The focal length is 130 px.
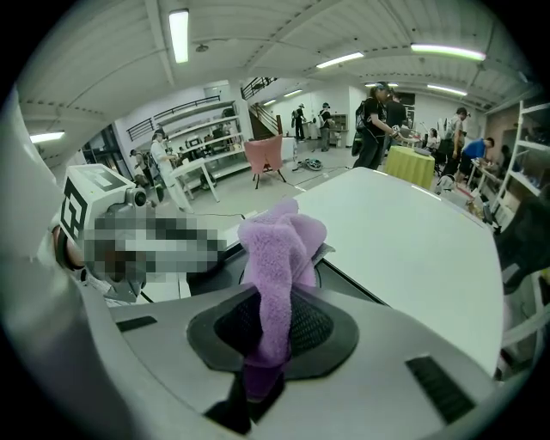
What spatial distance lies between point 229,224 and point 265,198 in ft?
2.415

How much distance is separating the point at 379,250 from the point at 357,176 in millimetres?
360

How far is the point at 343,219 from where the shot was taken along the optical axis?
0.961 ft

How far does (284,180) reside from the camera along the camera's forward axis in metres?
2.519

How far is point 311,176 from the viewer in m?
2.539

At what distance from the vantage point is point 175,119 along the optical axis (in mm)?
2185

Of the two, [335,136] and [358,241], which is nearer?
[358,241]

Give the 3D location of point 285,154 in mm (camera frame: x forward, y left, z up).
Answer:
(3403, -231, 1793)

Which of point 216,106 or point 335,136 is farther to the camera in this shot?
point 335,136

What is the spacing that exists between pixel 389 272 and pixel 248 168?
153.77 inches

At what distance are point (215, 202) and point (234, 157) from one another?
8.525 feet

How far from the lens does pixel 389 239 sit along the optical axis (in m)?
0.221

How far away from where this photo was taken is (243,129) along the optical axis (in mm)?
3285

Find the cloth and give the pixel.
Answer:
(279, 250)

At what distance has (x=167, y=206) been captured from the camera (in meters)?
2.545

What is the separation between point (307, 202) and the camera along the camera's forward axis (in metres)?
0.369

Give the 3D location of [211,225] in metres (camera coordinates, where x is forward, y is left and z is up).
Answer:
(1.761, 0.952, -0.105)

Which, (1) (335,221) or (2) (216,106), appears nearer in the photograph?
(1) (335,221)
